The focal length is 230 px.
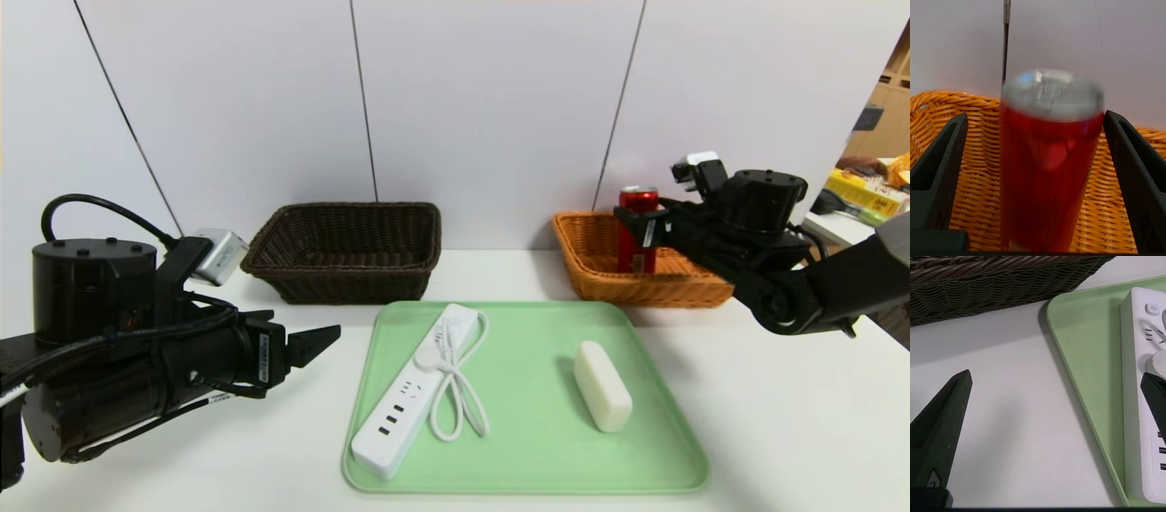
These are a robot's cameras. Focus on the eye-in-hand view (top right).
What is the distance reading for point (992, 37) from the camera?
7.23 inches

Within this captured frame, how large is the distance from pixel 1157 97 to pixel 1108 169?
0.079 metres

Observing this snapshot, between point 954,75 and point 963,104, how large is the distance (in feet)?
0.093

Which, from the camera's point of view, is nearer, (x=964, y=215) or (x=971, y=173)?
(x=964, y=215)

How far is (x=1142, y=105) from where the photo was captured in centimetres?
21.5

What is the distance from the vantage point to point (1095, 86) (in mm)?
201

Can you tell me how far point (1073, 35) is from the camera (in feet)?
0.579

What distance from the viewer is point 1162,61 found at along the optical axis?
0.605 feet

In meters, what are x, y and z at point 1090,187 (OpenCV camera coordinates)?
(0.054, 0.062, 0.246)

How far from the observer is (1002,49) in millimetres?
191

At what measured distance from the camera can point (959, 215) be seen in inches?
8.34

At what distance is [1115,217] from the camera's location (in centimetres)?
24.1

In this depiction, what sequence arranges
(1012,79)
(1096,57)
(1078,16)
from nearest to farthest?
(1078,16)
(1096,57)
(1012,79)

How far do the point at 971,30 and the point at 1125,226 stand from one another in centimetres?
23.2

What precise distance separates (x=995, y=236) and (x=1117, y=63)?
182 mm

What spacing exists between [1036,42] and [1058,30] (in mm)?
19

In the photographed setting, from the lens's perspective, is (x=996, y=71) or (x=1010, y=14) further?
(x=996, y=71)

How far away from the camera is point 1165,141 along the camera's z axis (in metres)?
0.219

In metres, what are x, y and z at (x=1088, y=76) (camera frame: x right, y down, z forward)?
(0.042, -0.044, 0.200)

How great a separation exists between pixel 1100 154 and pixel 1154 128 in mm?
57

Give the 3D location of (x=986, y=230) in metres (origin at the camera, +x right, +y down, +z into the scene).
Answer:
(-0.049, 0.095, 0.210)

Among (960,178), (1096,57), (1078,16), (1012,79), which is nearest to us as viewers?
(1078,16)
